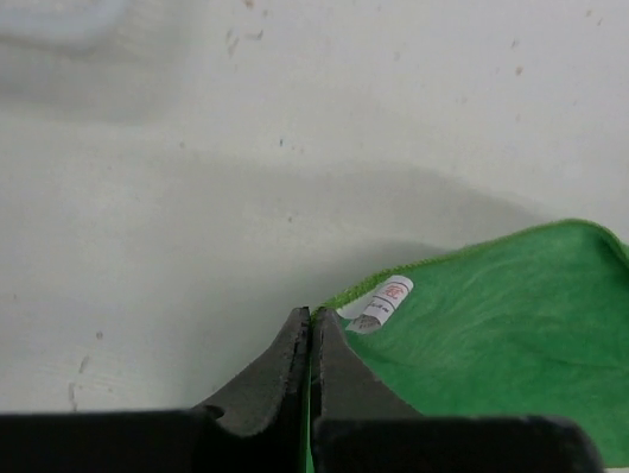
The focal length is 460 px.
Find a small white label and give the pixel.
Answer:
(381, 302)

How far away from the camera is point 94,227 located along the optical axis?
347 millimetres

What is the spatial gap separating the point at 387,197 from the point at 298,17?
17.1cm

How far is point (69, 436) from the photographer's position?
0.034m

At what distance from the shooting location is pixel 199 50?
0.373 meters

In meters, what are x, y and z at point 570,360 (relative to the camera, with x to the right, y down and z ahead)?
(0.216, 0.105, 0.376)

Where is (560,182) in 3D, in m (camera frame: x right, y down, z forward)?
(0.242, -0.053, 0.439)

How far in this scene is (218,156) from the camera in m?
0.370

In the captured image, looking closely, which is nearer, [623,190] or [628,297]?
[628,297]

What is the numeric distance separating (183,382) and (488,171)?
12.54 inches

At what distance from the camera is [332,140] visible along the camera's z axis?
39.2 cm

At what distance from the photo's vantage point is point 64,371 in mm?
335

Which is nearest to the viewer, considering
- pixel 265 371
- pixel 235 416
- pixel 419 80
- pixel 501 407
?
pixel 235 416

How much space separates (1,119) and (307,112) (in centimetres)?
22.3

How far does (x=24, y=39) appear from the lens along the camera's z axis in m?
0.345

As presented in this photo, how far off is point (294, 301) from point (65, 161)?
199 mm

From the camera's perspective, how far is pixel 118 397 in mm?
341

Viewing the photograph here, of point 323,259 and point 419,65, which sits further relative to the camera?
point 419,65
